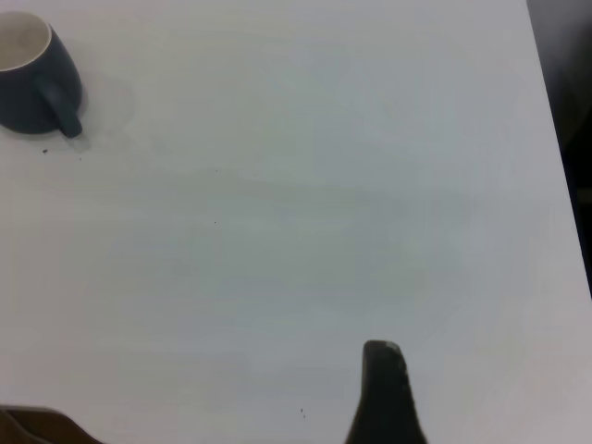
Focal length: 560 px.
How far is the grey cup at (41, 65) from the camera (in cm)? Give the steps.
True size ≈ 10.6 cm
Endpoints: (41, 19), (41, 133)
Apparent size = 133 - 19 = 114 px
Depth = focal length · true size / apparent size = 560 · 10.6 / 114 = 52.1 cm
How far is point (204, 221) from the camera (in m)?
0.522
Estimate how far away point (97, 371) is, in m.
0.454
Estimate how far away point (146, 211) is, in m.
0.526
